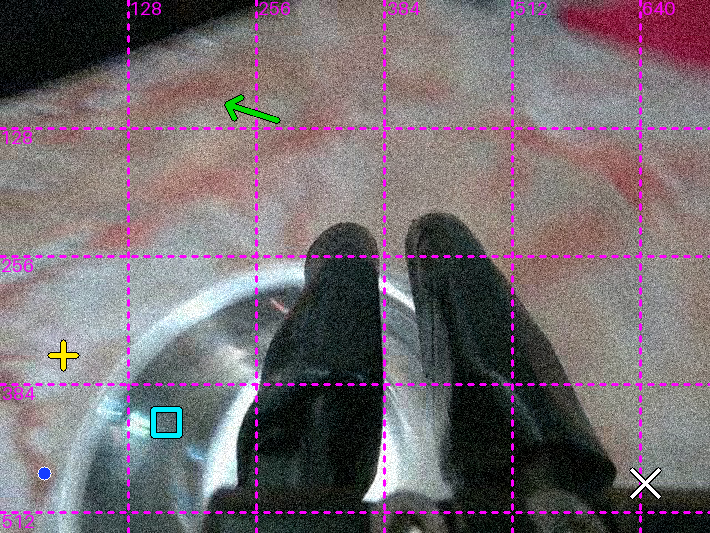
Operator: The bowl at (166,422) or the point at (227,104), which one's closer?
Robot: bowl at (166,422)
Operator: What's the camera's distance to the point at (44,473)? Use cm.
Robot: 20.8
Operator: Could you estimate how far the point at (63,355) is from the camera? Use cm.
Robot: 25.8
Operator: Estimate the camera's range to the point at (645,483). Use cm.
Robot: 16.5
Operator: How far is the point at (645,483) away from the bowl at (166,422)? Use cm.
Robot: 18.7
